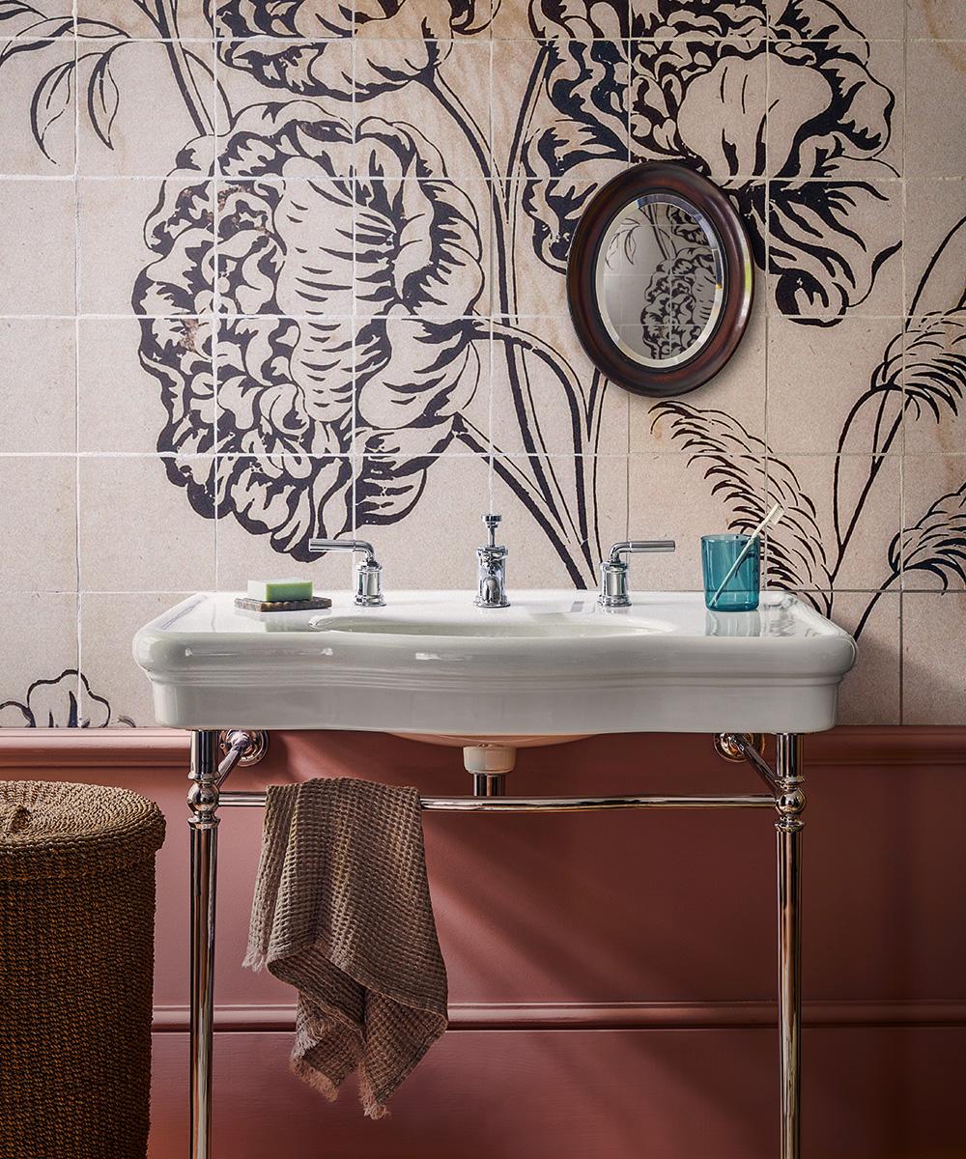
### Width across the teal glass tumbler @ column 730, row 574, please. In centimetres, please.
Somewhere near 8.2 cm.

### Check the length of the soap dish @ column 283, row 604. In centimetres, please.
I'd put the soap dish @ column 283, row 604 at 14.1 cm.

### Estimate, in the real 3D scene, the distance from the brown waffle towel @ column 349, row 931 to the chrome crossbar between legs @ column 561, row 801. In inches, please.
~13.3 in

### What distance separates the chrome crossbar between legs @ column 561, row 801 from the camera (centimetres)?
Approximately 211.7 cm.

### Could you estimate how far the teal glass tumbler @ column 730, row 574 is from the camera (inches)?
About 88.1 in.

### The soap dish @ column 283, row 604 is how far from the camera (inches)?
About 87.9 in from the camera.

